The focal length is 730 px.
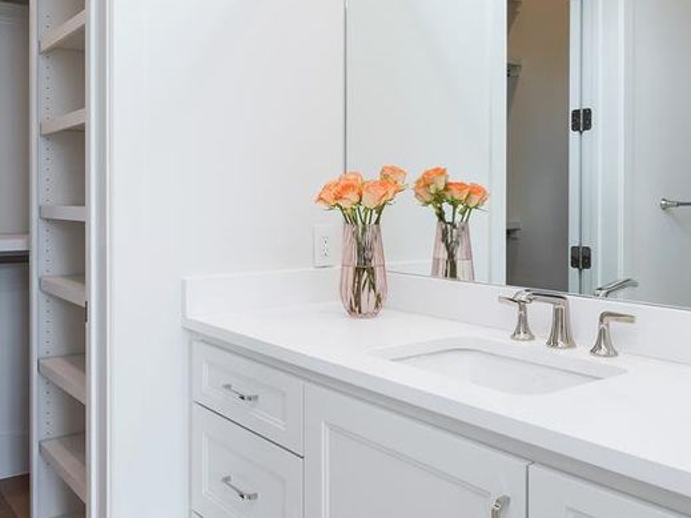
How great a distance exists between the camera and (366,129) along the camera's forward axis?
6.34 feet

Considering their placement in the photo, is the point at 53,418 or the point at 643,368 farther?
the point at 53,418

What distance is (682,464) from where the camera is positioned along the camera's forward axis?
2.46ft

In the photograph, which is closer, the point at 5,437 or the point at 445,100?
the point at 445,100

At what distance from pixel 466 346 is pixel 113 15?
1.04 metres

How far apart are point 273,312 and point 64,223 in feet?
3.11

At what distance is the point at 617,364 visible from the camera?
1.24 meters

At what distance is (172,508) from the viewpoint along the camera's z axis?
172cm

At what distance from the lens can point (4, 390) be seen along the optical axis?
278 centimetres

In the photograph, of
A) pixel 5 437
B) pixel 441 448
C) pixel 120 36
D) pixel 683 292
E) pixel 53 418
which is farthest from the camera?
pixel 5 437

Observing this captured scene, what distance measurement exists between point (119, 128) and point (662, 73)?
1.11m

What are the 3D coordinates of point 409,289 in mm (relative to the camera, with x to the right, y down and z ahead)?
(162, 77, 1836)

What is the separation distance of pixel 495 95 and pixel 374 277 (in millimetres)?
511

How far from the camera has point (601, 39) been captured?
142 centimetres

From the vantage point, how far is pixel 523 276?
1.58 m

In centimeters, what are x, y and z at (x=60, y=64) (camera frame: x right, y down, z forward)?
(-89, -61, 228)

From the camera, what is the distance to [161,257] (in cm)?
168

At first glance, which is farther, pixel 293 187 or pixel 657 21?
pixel 293 187

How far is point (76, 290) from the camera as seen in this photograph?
1943 millimetres

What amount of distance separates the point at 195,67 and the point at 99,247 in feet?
1.55

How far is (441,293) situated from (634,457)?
0.98m

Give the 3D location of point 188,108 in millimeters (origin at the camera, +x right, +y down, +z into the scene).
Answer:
(-366, -352, 1703)

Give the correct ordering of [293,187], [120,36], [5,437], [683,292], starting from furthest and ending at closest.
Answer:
1. [5,437]
2. [293,187]
3. [120,36]
4. [683,292]
